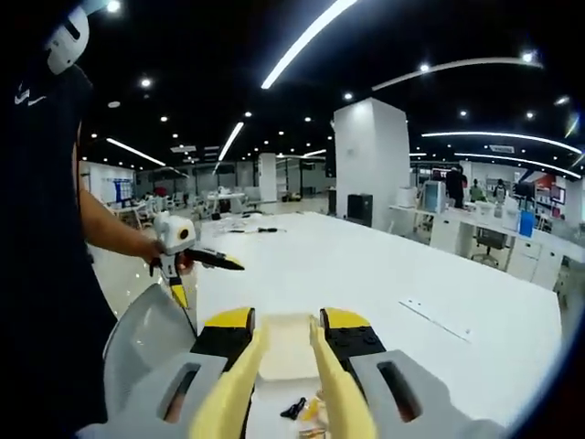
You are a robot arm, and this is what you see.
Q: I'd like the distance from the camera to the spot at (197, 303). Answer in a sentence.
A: Its depth is about 53.5 cm.
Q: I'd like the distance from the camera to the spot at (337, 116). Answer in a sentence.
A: Its depth is about 323.6 cm.
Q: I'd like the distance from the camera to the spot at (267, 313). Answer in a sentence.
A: Its depth is about 50.8 cm.
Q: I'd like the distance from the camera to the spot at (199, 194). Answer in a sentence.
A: Its depth is about 586.4 cm.
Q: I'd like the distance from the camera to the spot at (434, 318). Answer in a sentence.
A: Its depth is about 38.5 cm.
